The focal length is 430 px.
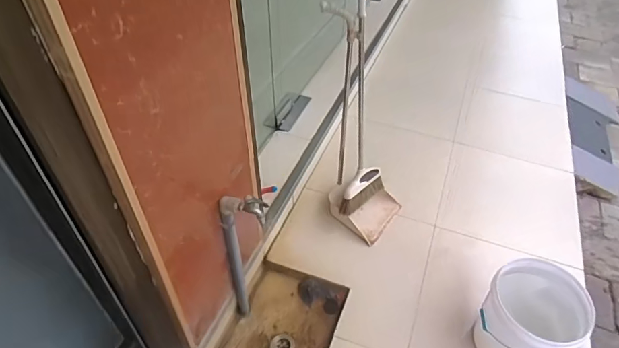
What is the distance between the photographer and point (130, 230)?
2.909 feet

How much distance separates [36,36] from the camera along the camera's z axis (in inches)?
22.71

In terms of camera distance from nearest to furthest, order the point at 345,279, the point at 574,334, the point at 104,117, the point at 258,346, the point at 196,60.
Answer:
1. the point at 104,117
2. the point at 196,60
3. the point at 574,334
4. the point at 258,346
5. the point at 345,279

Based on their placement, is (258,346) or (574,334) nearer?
(574,334)

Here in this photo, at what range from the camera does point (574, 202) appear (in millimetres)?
1834

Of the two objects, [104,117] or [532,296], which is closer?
[104,117]

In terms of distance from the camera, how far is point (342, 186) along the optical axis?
1.671 meters

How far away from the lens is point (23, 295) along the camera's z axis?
6.227 ft

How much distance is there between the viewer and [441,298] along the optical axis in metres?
1.575

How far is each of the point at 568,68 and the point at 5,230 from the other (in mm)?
2991

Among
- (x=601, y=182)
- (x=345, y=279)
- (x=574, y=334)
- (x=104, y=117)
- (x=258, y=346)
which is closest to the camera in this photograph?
(x=104, y=117)

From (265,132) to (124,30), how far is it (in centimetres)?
117.3

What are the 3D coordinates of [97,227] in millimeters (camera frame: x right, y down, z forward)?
(-382, 96, 808)

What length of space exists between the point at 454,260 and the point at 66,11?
1479 mm

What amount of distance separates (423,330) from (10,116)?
4.566 ft

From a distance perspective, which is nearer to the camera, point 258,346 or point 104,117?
point 104,117

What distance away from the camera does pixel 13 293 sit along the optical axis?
1.874 meters

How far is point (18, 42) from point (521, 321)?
4.663ft

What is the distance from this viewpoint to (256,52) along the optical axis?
1617 mm

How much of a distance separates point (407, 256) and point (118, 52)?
4.233ft

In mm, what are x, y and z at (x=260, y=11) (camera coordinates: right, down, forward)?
(-175, -590, 1557)

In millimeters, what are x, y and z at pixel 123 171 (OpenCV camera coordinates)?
(-320, -5, 768)

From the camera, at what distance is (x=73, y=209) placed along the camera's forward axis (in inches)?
29.42
